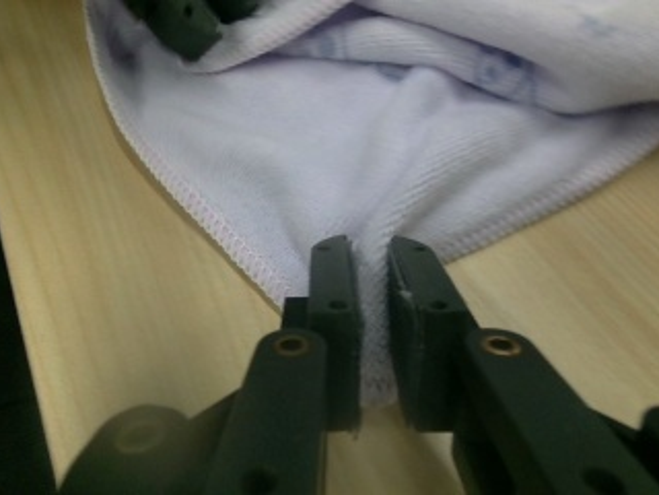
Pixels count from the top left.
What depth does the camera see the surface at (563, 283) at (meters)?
I'd say 0.121m.
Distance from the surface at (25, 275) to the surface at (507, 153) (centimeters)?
About 13.8cm apart.
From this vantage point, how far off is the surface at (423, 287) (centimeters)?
I'd say 7.9cm.
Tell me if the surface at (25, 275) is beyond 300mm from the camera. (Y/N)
N
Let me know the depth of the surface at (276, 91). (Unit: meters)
0.147m from the camera.
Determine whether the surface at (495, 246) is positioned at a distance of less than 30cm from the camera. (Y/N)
Y
